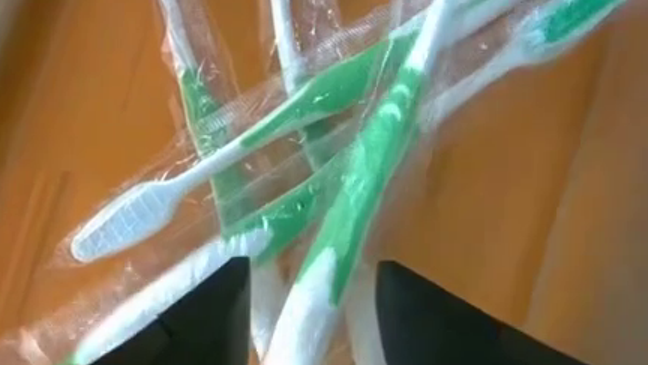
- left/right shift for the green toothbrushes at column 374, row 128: Right 0.015m.
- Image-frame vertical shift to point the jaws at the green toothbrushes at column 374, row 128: Up.
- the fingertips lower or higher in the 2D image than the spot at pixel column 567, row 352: Higher.
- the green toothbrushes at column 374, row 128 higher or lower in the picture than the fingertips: Higher.
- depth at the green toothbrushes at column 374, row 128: 0.119m.
